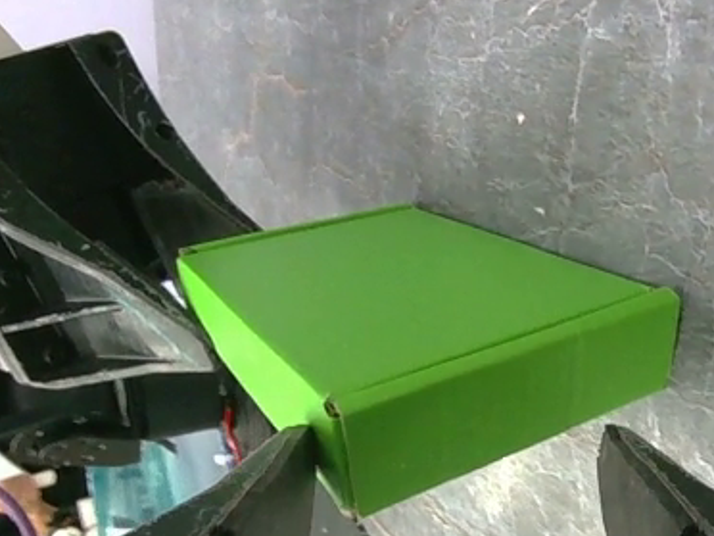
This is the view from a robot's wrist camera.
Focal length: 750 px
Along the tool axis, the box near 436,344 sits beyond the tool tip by 0.016 metres.
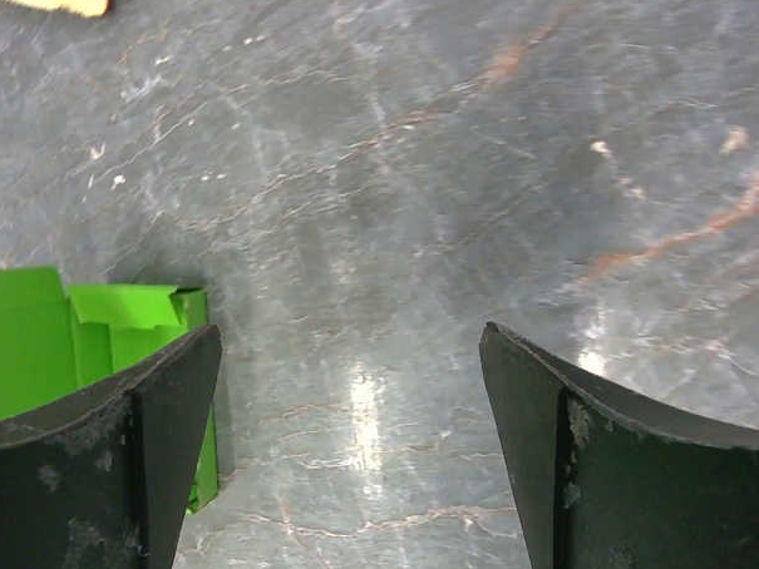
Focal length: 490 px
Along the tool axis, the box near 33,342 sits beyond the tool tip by 0.061 metres.
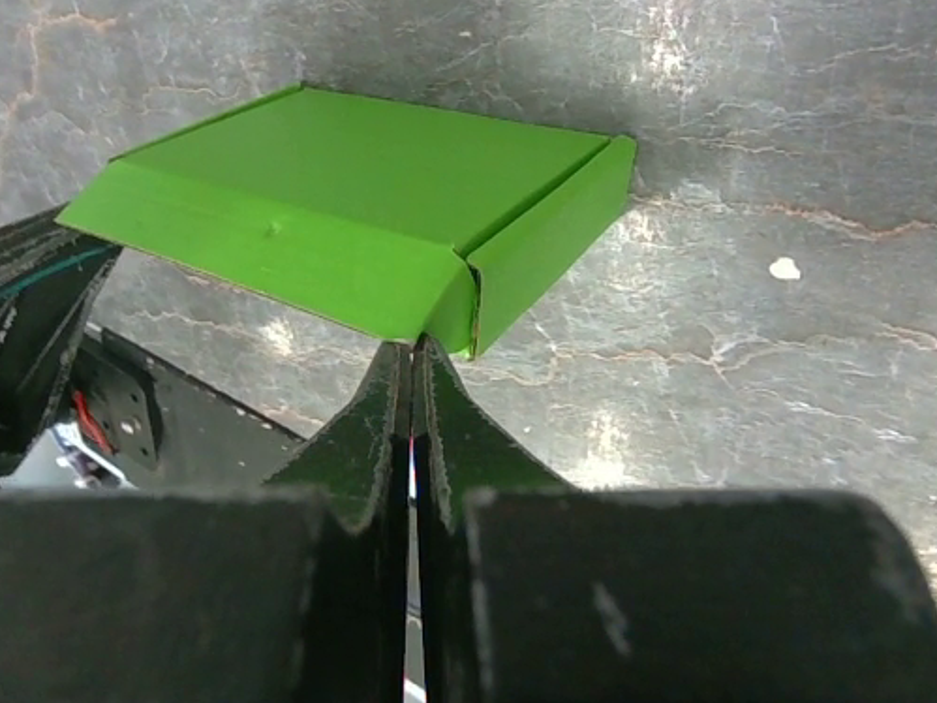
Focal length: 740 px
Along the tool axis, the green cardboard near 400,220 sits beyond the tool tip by 0.029 metres.
